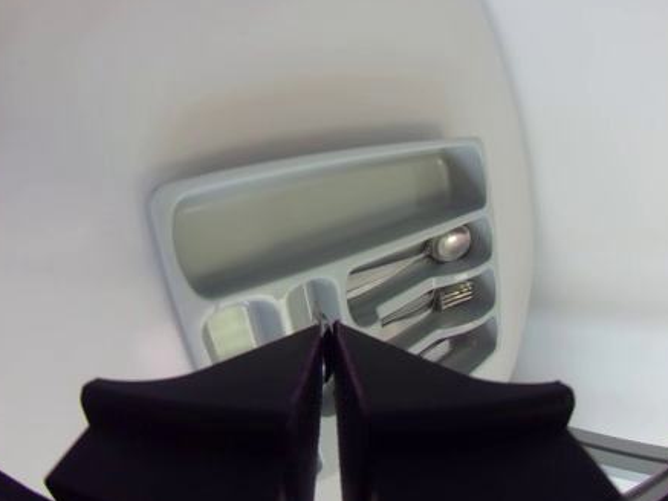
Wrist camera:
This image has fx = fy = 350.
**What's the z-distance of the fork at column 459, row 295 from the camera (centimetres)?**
42.1 centimetres, roughly.

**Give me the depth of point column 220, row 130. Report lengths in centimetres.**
Point column 220, row 130 sits about 25.5 centimetres away.

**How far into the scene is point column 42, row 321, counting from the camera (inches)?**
About 7.0 inches.

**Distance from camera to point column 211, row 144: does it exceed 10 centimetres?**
Yep.

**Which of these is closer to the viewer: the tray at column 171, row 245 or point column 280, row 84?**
the tray at column 171, row 245

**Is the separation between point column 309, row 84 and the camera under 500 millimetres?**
Yep.

